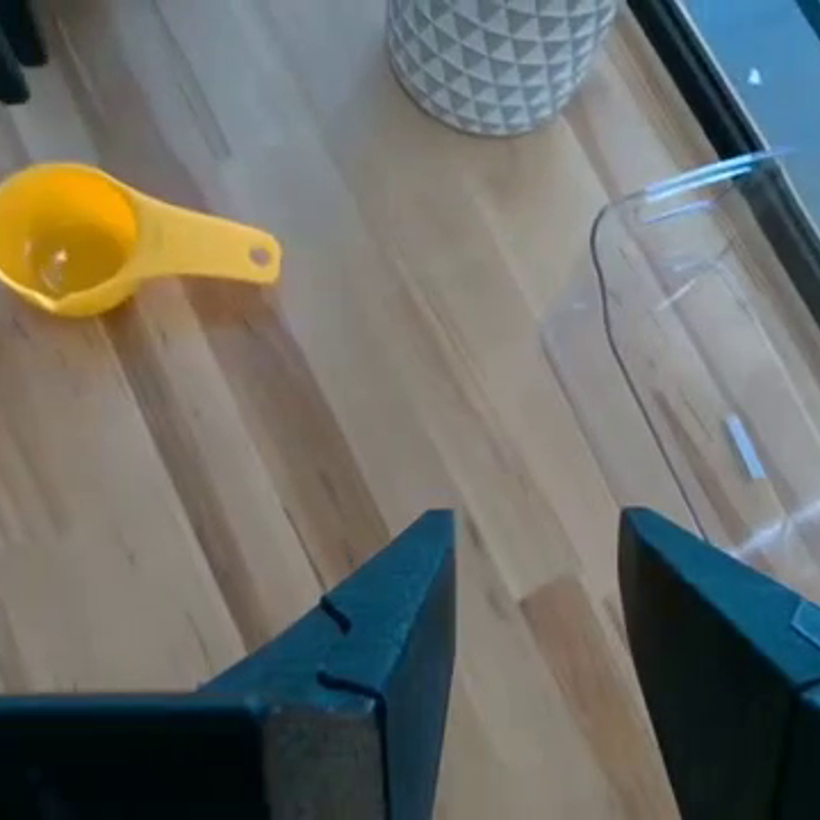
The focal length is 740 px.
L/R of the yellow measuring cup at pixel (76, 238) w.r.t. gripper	Left
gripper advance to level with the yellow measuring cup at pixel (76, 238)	29.8 centimeters
